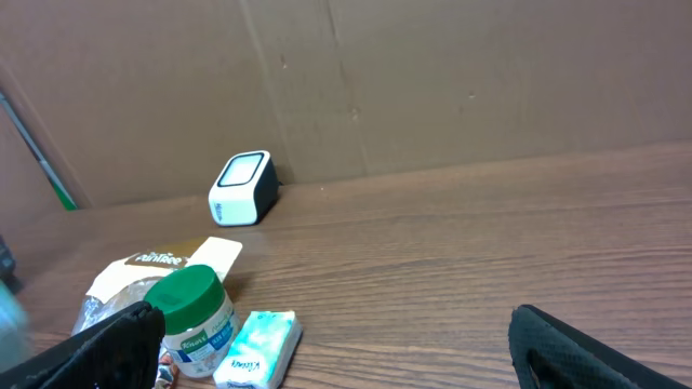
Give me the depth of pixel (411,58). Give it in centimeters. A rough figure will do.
About 55 cm.

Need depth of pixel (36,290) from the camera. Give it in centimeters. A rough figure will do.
Roughly 56 cm from the viewpoint.

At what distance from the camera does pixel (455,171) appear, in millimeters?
586 mm from the camera.

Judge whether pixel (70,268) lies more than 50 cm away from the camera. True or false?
true

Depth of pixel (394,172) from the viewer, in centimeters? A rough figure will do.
About 64 cm from the camera.

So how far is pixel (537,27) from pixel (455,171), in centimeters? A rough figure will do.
Around 23 cm, point to point.

